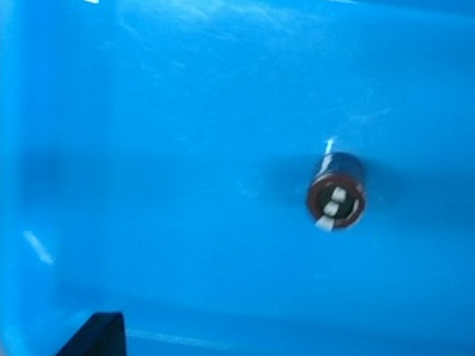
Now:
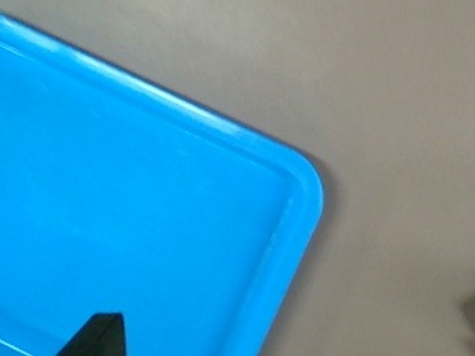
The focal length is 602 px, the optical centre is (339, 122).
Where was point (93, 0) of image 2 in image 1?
out of view
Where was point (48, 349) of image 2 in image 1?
[309, 342]
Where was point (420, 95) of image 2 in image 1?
out of view
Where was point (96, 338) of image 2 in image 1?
on the gripper
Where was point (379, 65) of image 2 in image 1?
out of view
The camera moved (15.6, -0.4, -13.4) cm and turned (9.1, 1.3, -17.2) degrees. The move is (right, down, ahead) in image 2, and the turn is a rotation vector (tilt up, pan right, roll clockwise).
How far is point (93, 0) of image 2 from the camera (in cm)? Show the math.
Same point in image 1: out of view, so can't triangulate
Depth by eye ≈ 45.8 cm
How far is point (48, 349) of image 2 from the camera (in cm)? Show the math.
Same point in image 1: (309, 342)
Lens distortion: small
Without the rotation = (309, 342) rotated by (-9.1, -1.3, 17.2) degrees = (209, 434)
Shift in x = 209 − 48 = 161 px
Pixels from centre = 209 − 339 = -130 px
Depth = (focal length × move right − pixels from centre × move ahead) / shift = (602 × 15.6 − (-130) × (-13.4)) / 161 = (9391.2 − 1742) / 161 = 7649.2 / 161 = 47.5 cm
